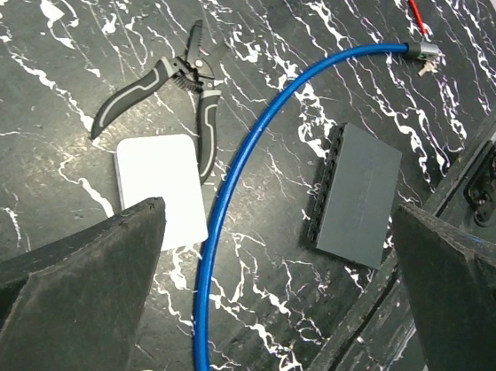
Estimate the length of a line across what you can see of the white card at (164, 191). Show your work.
True size: about 7.0 cm
Edge pixels: (121, 198), (200, 186)
Size in the image = sqrt((200 - 121)^2 + (198 - 186)^2) = 80 px
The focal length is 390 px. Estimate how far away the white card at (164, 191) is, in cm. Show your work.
Depth = focal length * true size / size in the image = 390 * 7.0 / 80 = 34.1 cm
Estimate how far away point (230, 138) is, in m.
0.413
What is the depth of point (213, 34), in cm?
41.7
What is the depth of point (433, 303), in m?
0.109
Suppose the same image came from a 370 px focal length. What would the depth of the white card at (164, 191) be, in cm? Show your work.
Depth = focal length * true size / size in the image = 370 * 7.0 / 80 = 32.4 cm
